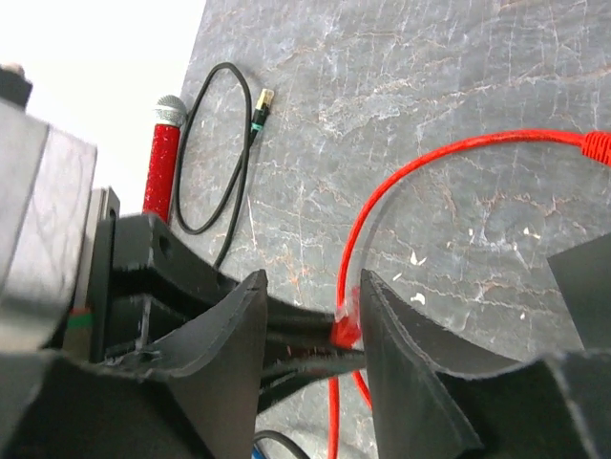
closest to cam between the point at (x=234, y=201) and the point at (x=497, y=26)?

the point at (x=497, y=26)

Can you tell how far the point at (x=87, y=52) is from the camera, in cm? Roughly is fine.

around 67 centimeters

Which is closer: the point at (x=380, y=330), the point at (x=239, y=20)?

the point at (x=380, y=330)

how much farther is the point at (x=462, y=80) compared to the point at (x=226, y=317)
Use cm. Roughly is fine.

around 16 centimeters

